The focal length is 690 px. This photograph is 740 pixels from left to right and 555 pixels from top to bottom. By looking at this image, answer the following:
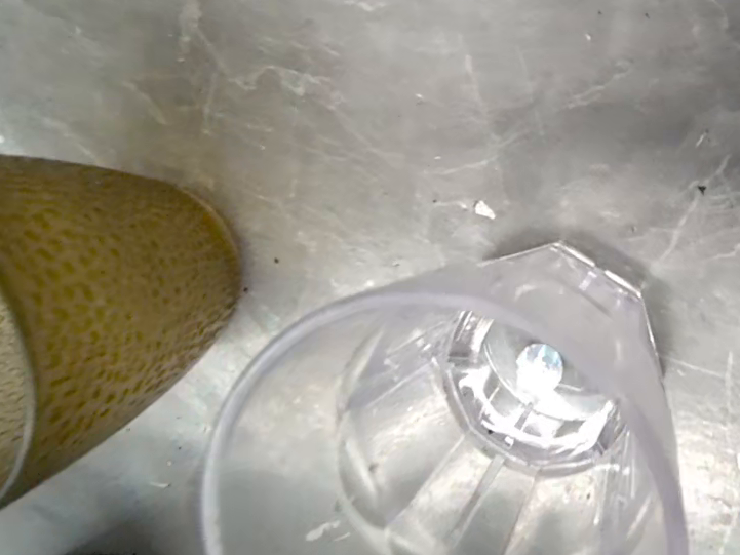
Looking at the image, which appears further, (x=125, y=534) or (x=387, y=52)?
(x=125, y=534)

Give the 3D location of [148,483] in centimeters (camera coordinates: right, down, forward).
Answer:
(-6.5, 6.3, 26.7)

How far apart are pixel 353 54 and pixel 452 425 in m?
0.100

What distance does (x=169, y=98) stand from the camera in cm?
23.2

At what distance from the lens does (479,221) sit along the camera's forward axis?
198 millimetres

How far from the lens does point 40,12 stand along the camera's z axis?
9.59 inches

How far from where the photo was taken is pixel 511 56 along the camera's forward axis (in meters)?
0.184

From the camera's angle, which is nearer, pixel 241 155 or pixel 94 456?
pixel 241 155

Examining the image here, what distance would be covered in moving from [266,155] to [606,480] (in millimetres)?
131

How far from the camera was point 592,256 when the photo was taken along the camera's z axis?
185 mm

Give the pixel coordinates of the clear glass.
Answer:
(449, 482)

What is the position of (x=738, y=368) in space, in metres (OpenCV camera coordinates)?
(0.100, 0.025, 0.173)

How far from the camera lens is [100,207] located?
18.9cm

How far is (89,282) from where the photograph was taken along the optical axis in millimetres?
176

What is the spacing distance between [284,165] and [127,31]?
56 millimetres

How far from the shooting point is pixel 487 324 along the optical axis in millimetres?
195

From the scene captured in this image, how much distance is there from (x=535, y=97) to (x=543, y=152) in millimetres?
14
